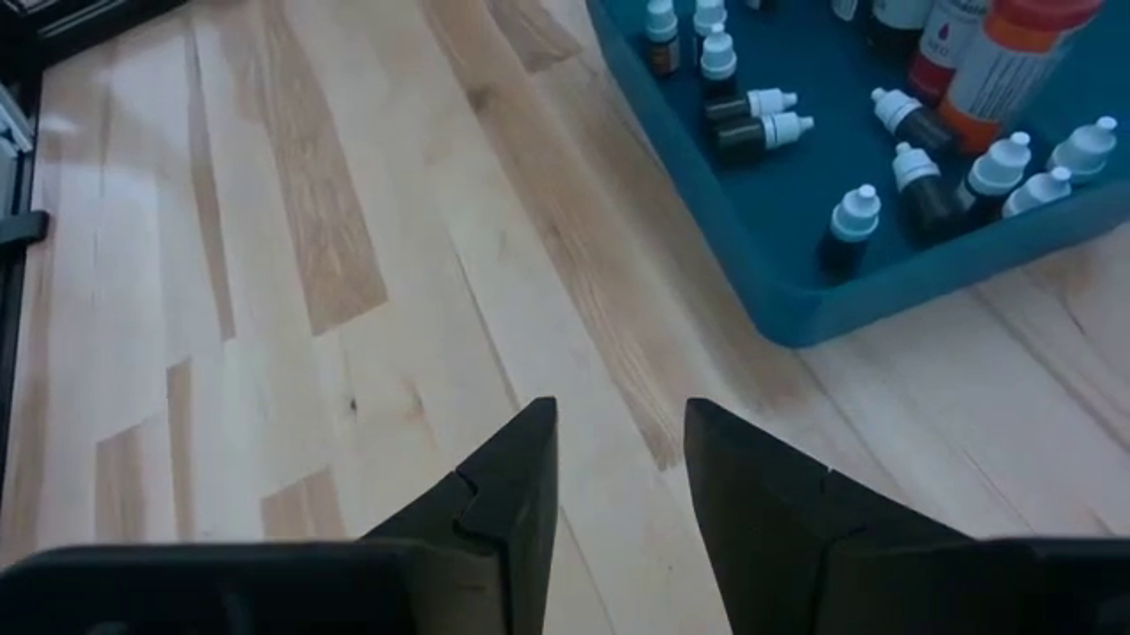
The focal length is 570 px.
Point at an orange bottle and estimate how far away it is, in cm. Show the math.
Pixel: (1017, 50)
Opposite edges: (978, 35), (1042, 82)
Size in pixels = √((1042 − 978)² + (82 − 35)²) = 79 px
Physical size ≈ 3.3 cm
Distance = focal length × physical size ÷ size in pixels = 570 × 3.3 ÷ 79 = 23.8 cm
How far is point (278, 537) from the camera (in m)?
0.26
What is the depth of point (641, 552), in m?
0.23
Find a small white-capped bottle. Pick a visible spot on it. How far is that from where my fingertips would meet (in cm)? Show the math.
Where the fingertips would meet: pixel (622, 419), depth ≈ 10.9 cm
Small white-capped bottle: pixel (994, 177), depth ≈ 23.4 cm
Ahead = object depth − fingertip depth = 23.4 − 10.9 = 12.5 cm
Right of the fingertips ≈ 16.7 cm
Down from the fingertips ≈ -7.8 cm
Total distance = √(ahead² + right² + down²) = √(12.5² + 16.7² + (-7.8)²) = 22.3 cm
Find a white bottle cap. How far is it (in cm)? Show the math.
Pixel: (857, 210)
Opposite edges: (836, 236), (876, 196)
Size in pixels = √((876 − 836)² + (236 − 196)²) = 57 px
Physical size ≈ 2.2 cm
Distance = focal length × physical size ÷ size in pixels = 570 × 2.2 ÷ 57 = 22.0 cm
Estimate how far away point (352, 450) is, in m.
0.28
